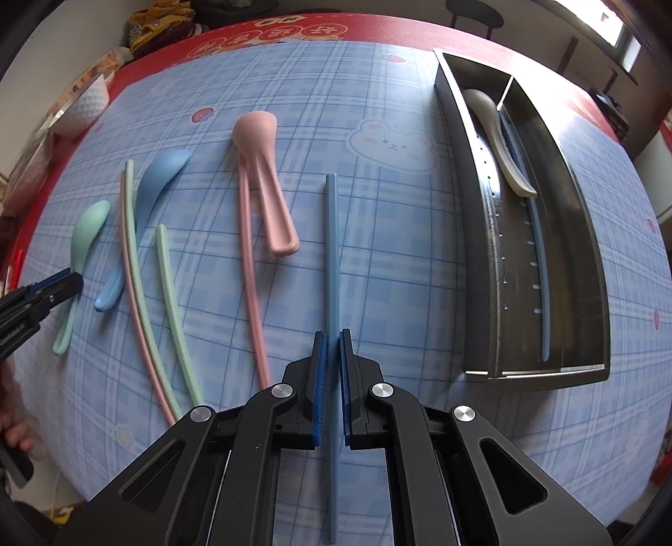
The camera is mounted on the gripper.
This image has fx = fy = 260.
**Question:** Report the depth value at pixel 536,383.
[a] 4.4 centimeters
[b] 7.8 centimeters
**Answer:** b

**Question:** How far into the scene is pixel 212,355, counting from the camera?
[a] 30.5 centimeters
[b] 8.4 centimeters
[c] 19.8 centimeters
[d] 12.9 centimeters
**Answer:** d

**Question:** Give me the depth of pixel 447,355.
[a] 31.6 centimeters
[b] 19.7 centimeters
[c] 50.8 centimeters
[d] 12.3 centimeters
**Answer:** d

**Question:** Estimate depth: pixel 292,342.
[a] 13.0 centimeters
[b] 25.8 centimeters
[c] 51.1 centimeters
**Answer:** a

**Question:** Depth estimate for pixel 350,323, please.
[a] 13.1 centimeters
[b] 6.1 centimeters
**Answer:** a

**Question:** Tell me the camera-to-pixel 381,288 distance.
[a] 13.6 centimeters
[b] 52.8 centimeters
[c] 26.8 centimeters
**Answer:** a

